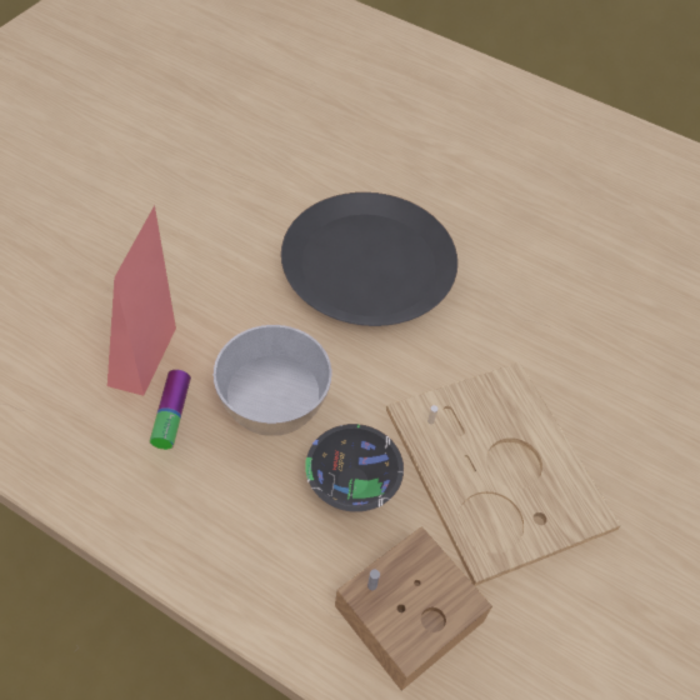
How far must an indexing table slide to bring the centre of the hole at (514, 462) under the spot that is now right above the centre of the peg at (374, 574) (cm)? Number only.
17.6

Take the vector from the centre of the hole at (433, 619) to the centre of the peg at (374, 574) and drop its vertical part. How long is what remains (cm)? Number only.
5.1

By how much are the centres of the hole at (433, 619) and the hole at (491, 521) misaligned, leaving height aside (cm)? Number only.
10.7

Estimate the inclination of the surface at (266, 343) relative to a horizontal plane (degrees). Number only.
75

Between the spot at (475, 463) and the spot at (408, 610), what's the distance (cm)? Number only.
15.6

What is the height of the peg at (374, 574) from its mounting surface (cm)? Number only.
2.4

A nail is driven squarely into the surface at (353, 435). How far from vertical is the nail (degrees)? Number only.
54

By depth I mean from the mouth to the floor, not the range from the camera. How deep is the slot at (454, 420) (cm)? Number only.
0.4

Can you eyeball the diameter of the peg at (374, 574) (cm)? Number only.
0.7

